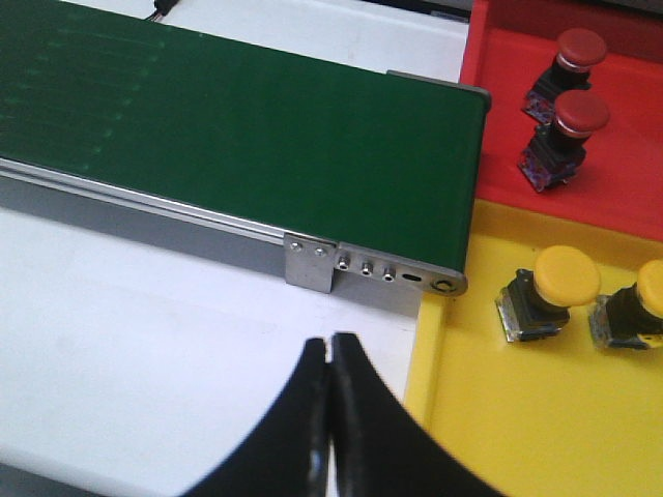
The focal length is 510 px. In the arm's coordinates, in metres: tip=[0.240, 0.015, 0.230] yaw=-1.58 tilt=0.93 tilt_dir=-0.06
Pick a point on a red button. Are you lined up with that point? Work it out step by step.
Red button: at (583, 49)
Spot straight below the gripper: (319, 492)
Gap right in the image ≈ 0.201 m
Gap up in the image ≈ 0.296 m
Image right, in the arm's axes = (cos(yaw), sin(yaw)) = (cos(-1.58), sin(-1.58)) = (-0.009, -1.000)
Image up, in the arm's axes = (-sin(yaw), cos(yaw)) = (1.000, -0.009)
Move = gap right * image right + gap up * image up = 0.201 * (-0.009, -1.000) + 0.296 * (1.000, -0.009) = (0.294, -0.204) m
Goal = tip + move = (0.240, 0.015) + (0.294, -0.204) = (0.534, -0.189) m
Distance to move = sqrt(0.294^2 + (-0.204)^2) = 0.358 m
Lined up (within 0.02 m)? 0.358 >= 0.02, so no
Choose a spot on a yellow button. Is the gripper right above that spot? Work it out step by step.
Yellow button: at (567, 279)
Spot straight below the gripper: (319, 492)
Gap right in the image ≈ 0.139 m
Gap up in the image ≈ 0.100 m
Image right, in the arm's axes = (cos(yaw), sin(yaw)) = (cos(-1.58), sin(-1.58)) = (-0.009, -1.000)
Image up, in the arm's axes = (-sin(yaw), cos(yaw)) = (1.000, -0.009)
Move = gap right * image right + gap up * image up = 0.139 * (-0.009, -1.000) + 0.100 * (1.000, -0.009) = (0.099, -0.140) m
Goal = tip + move = (0.240, 0.015) + (0.099, -0.140) = (0.339, -0.125) m
Distance to move = sqrt(0.099^2 + (-0.140)^2) = 0.171 m
Lined up (within 0.02 m)? 0.171 >= 0.02, so no
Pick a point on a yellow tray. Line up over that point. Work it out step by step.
Yellow tray: at (555, 416)
Spot straight below the gripper: (319, 492)
Gap right in the image ≈ 0.150 m
Gap up in the image ≈ 0.042 m
Image right, in the arm's axes = (cos(yaw), sin(yaw)) = (cos(-1.58), sin(-1.58)) = (-0.009, -1.000)
Image up, in the arm's axes = (-sin(yaw), cos(yaw)) = (1.000, -0.009)
Move = gap right * image right + gap up * image up = 0.150 * (-0.009, -1.000) + 0.042 * (1.000, -0.009) = (0.041, -0.150) m
Goal = tip + move = (0.240, 0.015) + (0.041, -0.150) = (0.281, -0.135) m
Distance to move = sqrt(0.041^2 + (-0.150)^2) = 0.156 m
Lined up before the move (within 0.02 m)? 0.156 >= 0.02, so no
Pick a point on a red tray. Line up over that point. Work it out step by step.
Red tray: at (615, 192)
Spot straight below the gripper: (319, 492)
Gap right in the image ≈ 0.241 m
Gap up in the image ≈ 0.218 m
Image right, in the arm's axes = (cos(yaw), sin(yaw)) = (cos(-1.58), sin(-1.58)) = (-0.009, -1.000)
Image up, in the arm's axes = (-sin(yaw), cos(yaw)) = (1.000, -0.009)
Move = gap right * image right + gap up * image up = 0.241 * (-0.009, -1.000) + 0.218 * (1.000, -0.009) = (0.216, -0.243) m
Goal = tip + move = (0.240, 0.015) + (0.216, -0.243) = (0.456, -0.228) m
Distance to move = sqrt(0.216^2 + (-0.243)^2) = 0.325 m
Lined up before the move (within 0.02 m)? 0.325 >= 0.02, so no
